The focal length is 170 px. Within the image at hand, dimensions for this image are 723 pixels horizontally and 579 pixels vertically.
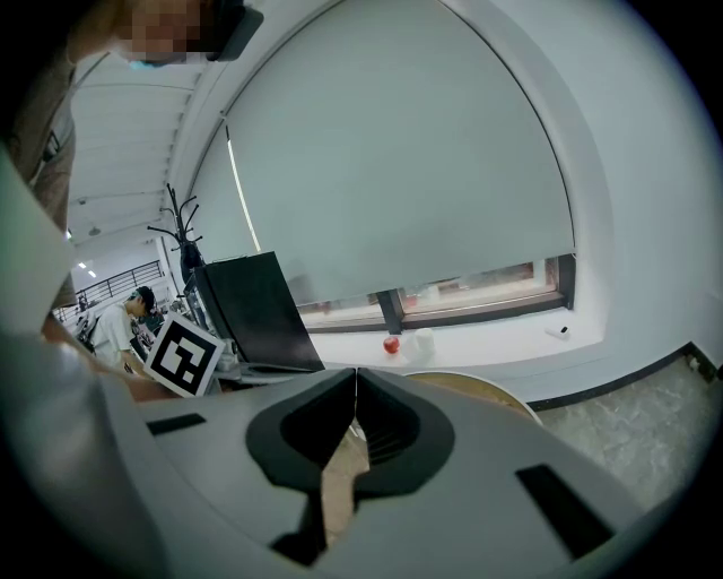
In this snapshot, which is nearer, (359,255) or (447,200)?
(447,200)

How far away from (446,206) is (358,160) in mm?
425

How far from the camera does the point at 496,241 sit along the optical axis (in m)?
0.534

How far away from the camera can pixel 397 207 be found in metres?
0.660

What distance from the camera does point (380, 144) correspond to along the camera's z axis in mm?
588

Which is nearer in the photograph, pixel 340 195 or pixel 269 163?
pixel 340 195

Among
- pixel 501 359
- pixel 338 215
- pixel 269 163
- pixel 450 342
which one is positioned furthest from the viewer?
pixel 269 163

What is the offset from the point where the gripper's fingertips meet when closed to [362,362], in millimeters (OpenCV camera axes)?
(10, 323, 706)

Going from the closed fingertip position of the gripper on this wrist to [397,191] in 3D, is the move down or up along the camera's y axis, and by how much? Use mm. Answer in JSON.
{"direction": "up", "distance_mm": 440}

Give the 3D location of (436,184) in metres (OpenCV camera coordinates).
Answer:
(0.285, -0.386, 0.563)

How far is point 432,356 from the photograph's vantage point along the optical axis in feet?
2.209

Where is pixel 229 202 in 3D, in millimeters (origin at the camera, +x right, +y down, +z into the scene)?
(-1128, -721, 1173)

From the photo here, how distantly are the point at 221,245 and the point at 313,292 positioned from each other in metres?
1.293

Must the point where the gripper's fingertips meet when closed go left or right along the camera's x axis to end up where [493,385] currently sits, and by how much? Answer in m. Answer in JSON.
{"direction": "right", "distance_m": 0.378}

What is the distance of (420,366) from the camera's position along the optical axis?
2.122 ft

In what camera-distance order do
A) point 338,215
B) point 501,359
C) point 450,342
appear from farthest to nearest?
point 338,215
point 450,342
point 501,359

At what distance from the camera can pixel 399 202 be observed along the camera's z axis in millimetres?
650

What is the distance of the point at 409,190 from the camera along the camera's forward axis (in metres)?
0.615

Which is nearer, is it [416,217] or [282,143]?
[416,217]

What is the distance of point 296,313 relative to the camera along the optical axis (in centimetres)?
86.1

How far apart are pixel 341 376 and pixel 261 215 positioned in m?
1.281

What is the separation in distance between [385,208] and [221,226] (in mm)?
1622

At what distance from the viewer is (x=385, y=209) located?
26.94 inches

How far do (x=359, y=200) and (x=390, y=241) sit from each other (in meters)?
0.230

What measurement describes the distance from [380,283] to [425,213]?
14.65 inches

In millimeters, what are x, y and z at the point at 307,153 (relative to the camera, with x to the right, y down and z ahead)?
(-277, -692, 734)

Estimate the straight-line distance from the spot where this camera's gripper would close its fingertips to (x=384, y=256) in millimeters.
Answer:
690
